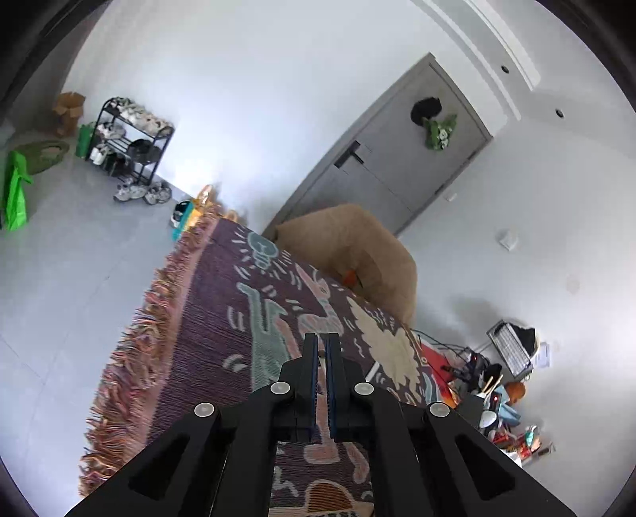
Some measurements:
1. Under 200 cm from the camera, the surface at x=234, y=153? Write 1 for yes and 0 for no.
1
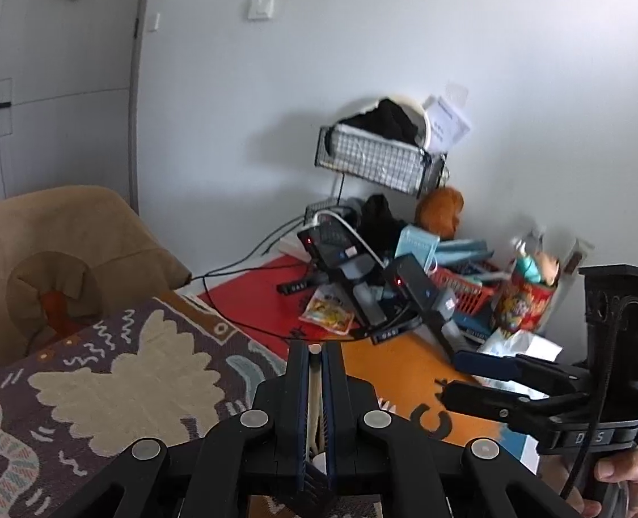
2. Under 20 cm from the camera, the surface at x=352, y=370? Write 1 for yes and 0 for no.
0
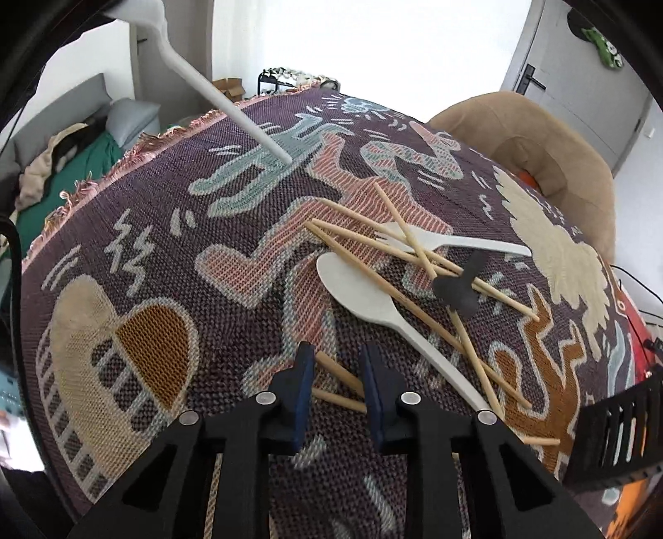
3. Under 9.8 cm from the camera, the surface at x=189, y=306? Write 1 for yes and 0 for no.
0
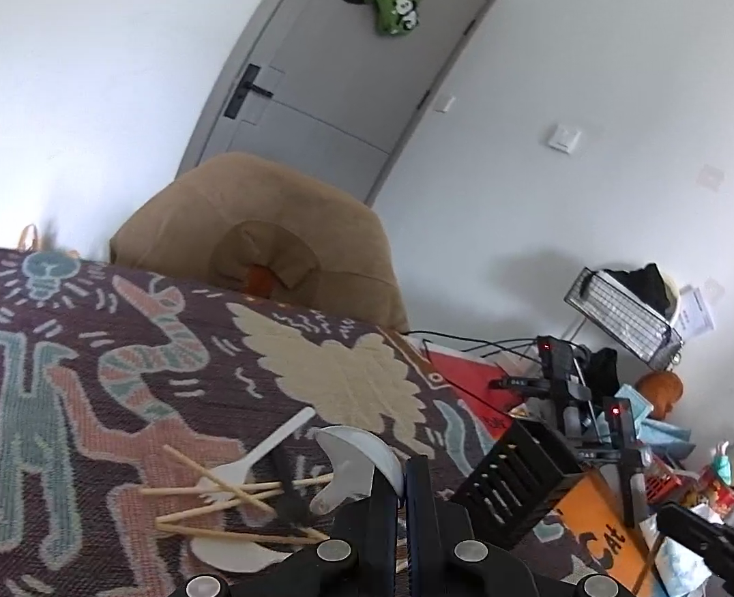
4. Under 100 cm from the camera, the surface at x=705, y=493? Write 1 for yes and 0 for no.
1
